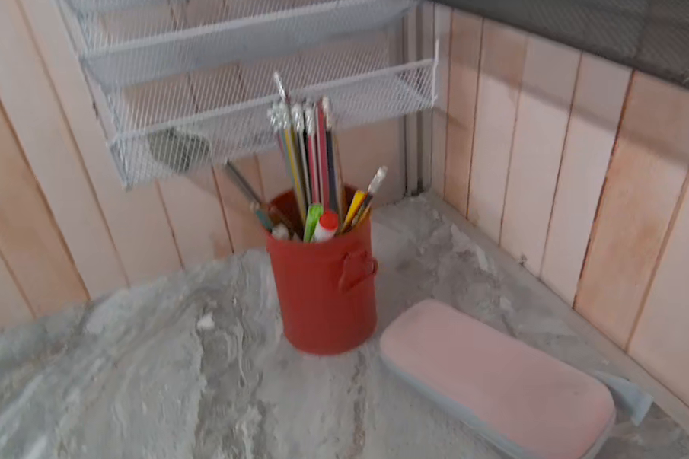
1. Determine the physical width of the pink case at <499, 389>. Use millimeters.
Best guess: 75 mm.
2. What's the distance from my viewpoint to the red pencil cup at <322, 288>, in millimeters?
423 mm.
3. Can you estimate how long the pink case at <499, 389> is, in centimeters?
Best guess, 17.8 cm.
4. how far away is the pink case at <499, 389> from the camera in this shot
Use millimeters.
Estimated at 369 mm.
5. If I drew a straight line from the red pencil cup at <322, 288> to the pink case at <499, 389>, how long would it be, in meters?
It comes to 0.158 m.
